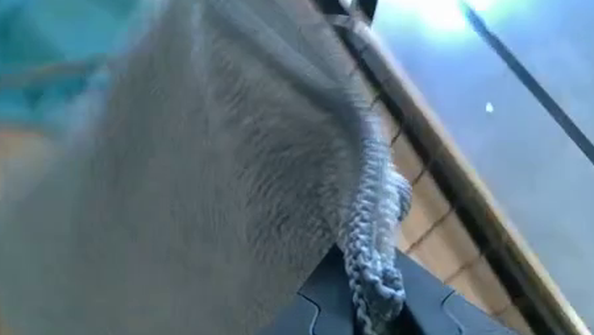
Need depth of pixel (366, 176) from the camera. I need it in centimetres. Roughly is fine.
10
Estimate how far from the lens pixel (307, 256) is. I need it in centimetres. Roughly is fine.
11
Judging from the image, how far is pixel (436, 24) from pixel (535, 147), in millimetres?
767
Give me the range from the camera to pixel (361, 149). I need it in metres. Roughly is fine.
0.11
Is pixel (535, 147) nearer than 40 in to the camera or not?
nope
